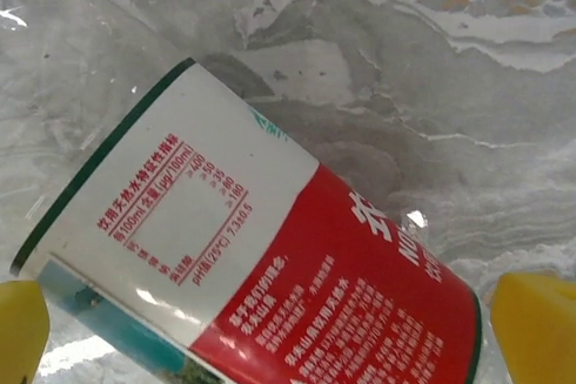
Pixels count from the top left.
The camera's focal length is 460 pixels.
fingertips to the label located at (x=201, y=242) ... 20 millimeters.
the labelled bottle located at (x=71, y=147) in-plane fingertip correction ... 61 millimeters to the left and 5 millimeters up.
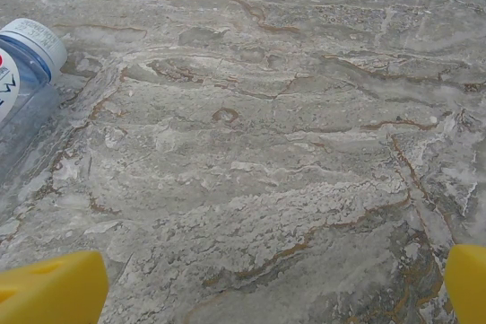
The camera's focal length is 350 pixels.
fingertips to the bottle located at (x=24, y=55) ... 156 millimeters.
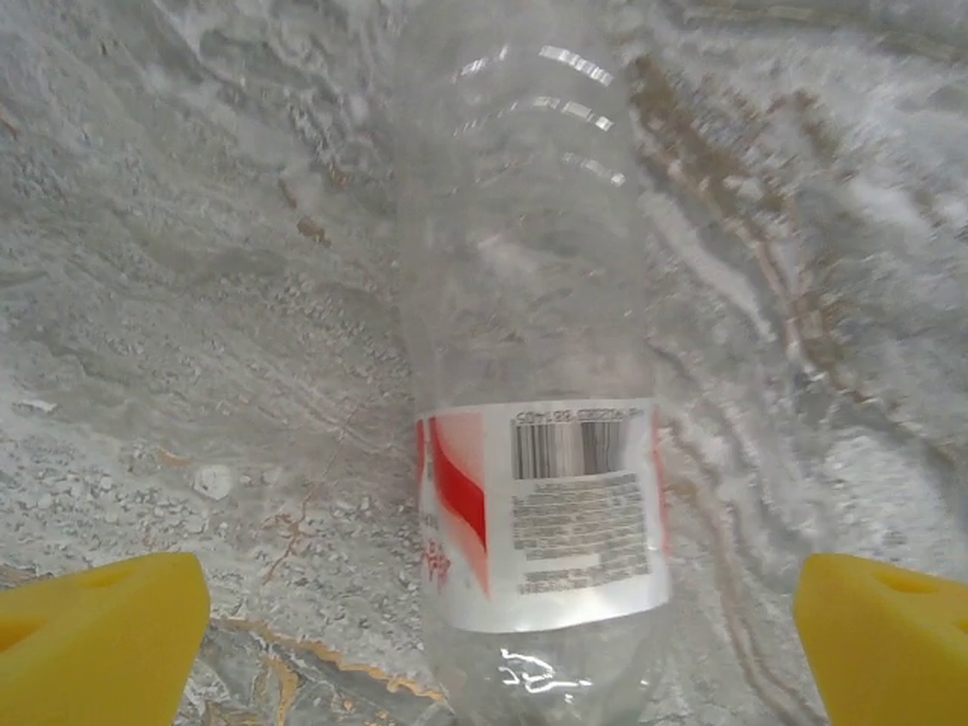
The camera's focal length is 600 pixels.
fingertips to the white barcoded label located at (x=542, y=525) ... 35 millimeters.
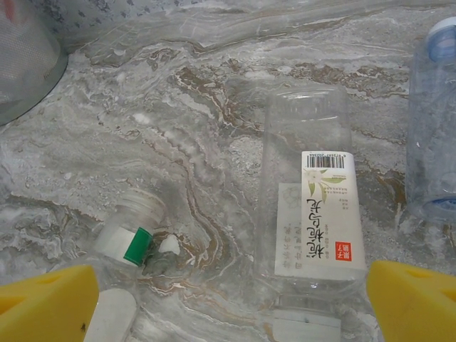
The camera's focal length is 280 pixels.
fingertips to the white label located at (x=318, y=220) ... 101 millimeters.
